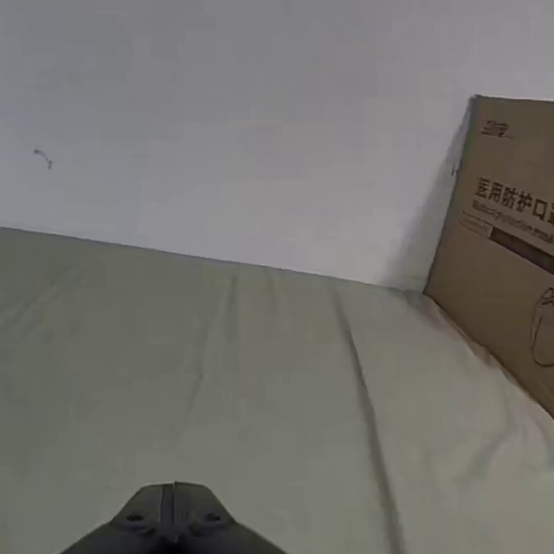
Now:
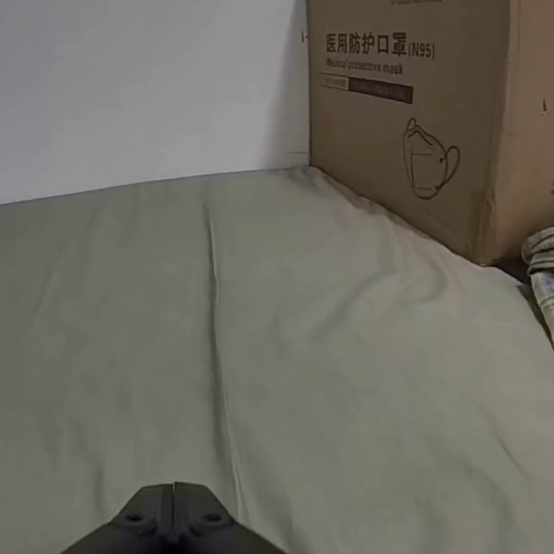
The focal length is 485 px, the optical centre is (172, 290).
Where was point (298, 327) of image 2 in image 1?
[446, 471]
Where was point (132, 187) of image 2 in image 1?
[262, 269]
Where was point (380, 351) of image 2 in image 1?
[511, 510]
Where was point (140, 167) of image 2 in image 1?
[273, 250]
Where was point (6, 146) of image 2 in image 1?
[152, 189]
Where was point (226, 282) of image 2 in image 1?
[378, 407]
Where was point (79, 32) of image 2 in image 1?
[258, 103]
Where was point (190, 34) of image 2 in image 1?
[357, 138]
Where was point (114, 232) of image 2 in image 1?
[257, 318]
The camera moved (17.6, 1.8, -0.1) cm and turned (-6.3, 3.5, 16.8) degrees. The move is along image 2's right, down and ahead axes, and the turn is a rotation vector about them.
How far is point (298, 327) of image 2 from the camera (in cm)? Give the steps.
Same point in image 1: (446, 471)
Lens distortion: too large to triangulate
Depth ≈ 48.2 cm
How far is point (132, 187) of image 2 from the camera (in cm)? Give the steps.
Same point in image 1: (262, 269)
Lens distortion: small
Without the rotation = (262, 269) rotated by (6.3, -3.5, -16.8) degrees = (215, 195)
Parallax in x = 215 − 132 = 83 px
Pixels from centre = 215 − 172 = 43 px
Depth = (focal length × move right − pixels from centre × move ahead) / parallax = (485 × 17.6 − 43 × (-0.1)) / 83 = (8536 − (-4.3)) / 83 = 8540.3 / 83 = 102.9 cm
